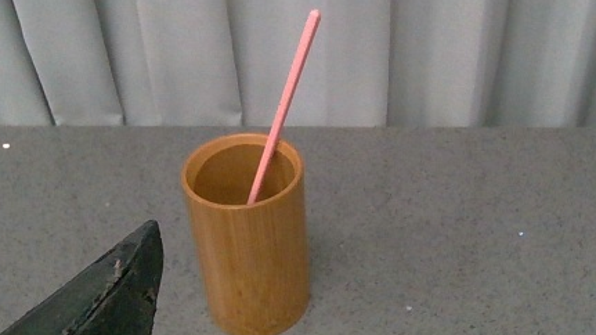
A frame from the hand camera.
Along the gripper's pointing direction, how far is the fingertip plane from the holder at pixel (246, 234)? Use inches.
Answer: ~7.3 inches
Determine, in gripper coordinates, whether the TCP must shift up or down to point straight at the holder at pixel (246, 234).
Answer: down
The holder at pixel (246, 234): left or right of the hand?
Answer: left
